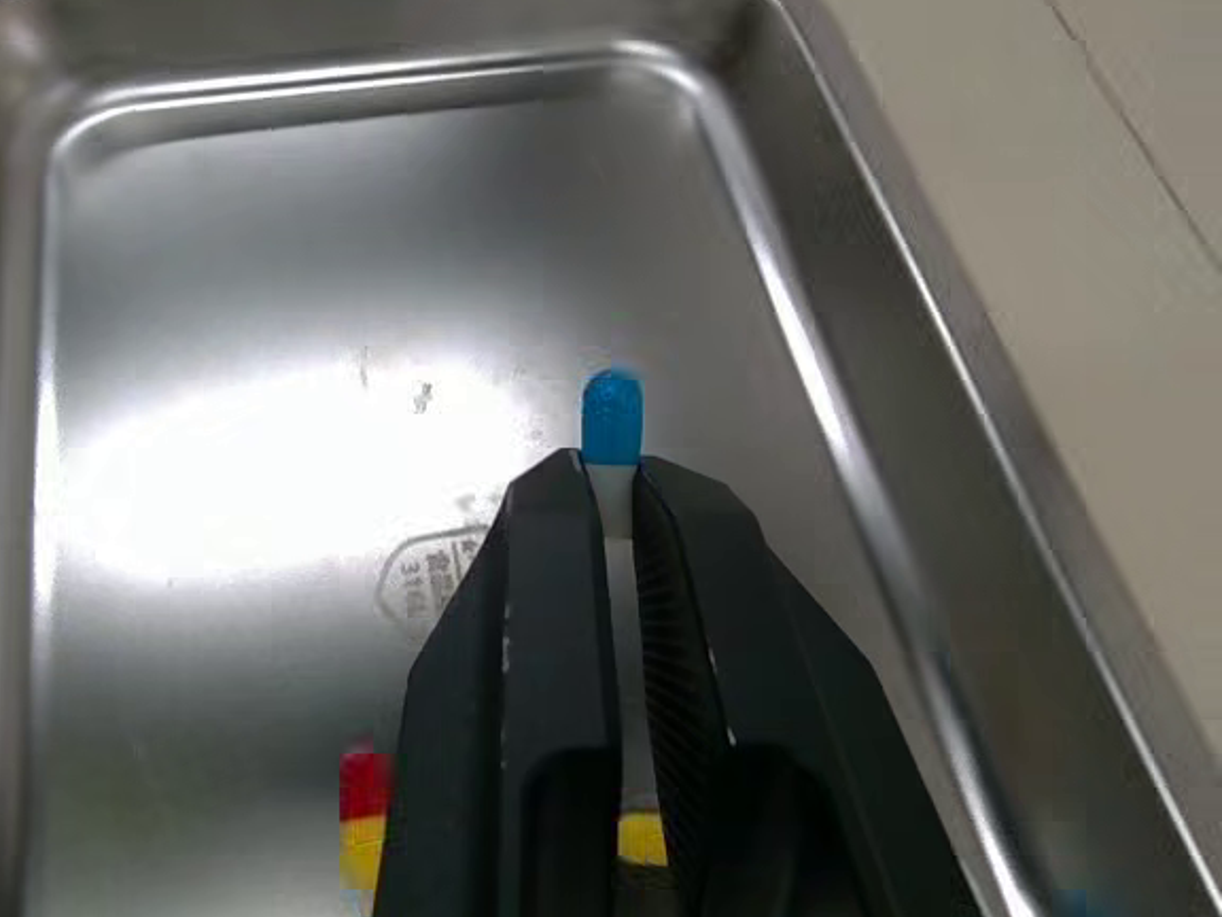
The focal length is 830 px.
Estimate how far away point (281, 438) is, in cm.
16.5
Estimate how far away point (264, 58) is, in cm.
19.9
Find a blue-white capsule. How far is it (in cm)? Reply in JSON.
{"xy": [607, 417], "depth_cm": 9.3}
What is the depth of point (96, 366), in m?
0.17
